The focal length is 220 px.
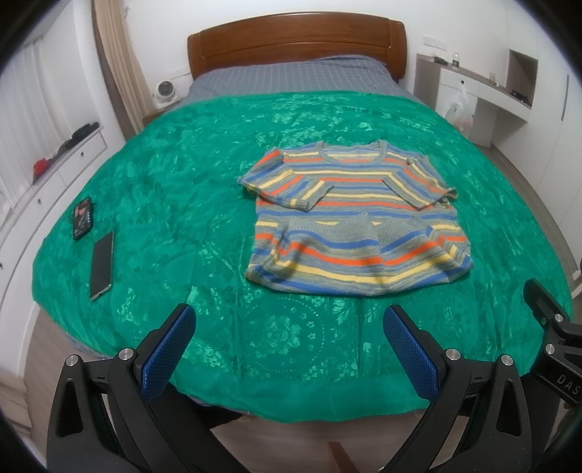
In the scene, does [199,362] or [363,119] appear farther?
[363,119]

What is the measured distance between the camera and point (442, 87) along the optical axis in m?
1.04

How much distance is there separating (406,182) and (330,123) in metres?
0.35

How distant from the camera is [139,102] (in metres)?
1.53

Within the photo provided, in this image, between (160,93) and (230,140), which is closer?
(230,140)

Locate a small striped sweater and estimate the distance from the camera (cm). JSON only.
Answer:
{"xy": [354, 215], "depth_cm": 35.0}

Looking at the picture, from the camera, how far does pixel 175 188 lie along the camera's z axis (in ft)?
1.50

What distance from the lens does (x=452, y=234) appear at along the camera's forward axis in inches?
11.98

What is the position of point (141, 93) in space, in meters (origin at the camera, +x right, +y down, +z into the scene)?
(-1.470, -1.462, 1.494)

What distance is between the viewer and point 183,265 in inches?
12.47

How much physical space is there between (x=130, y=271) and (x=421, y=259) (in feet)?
1.53

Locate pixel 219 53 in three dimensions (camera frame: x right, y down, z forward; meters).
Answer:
(-0.564, -1.514, 1.275)

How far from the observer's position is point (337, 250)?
30.2cm

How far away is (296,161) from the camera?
0.48 meters

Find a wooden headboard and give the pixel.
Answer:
[294, 39]

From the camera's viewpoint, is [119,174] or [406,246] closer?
[406,246]

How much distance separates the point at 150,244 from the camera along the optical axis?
1.152 feet

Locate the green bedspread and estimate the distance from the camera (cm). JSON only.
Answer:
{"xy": [181, 189], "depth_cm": 44.8}

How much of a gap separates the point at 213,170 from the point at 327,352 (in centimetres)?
44.7

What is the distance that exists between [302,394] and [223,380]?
9.5 centimetres
